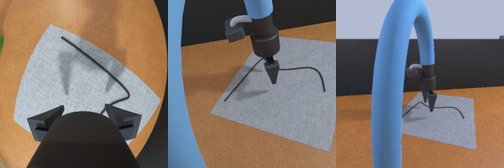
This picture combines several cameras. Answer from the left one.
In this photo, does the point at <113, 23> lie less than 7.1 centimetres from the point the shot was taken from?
Nope
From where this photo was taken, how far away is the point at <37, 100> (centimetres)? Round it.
18 centimetres
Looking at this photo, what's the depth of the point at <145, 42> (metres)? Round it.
0.16 metres
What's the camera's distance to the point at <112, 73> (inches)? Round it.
7 inches
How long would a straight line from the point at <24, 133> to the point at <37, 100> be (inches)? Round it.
6 inches
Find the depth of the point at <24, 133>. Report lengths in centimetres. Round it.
20 centimetres
